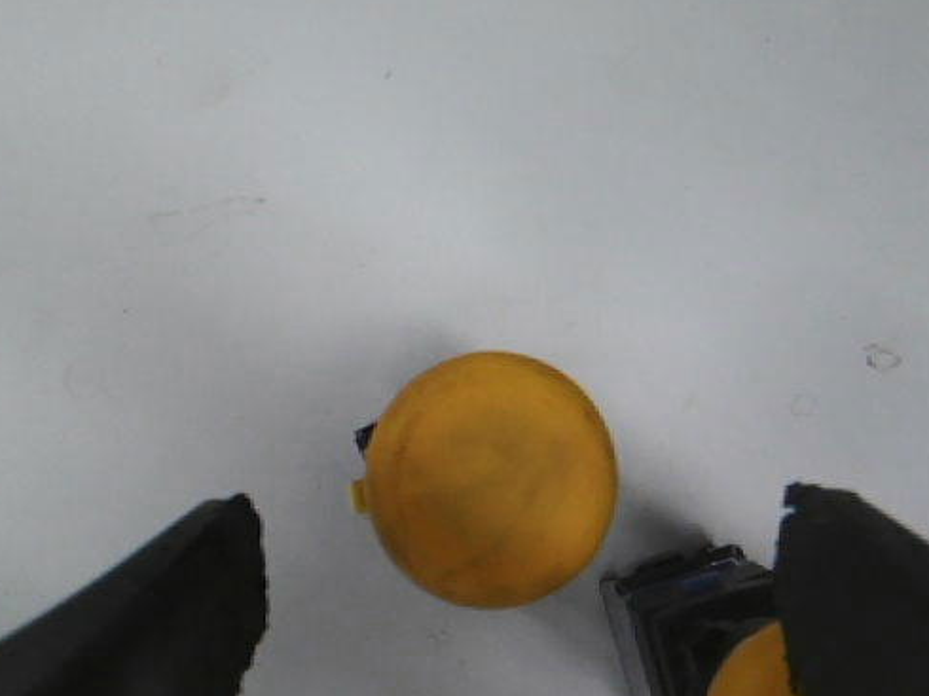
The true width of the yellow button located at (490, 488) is 38mm.
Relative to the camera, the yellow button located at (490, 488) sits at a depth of 138mm.
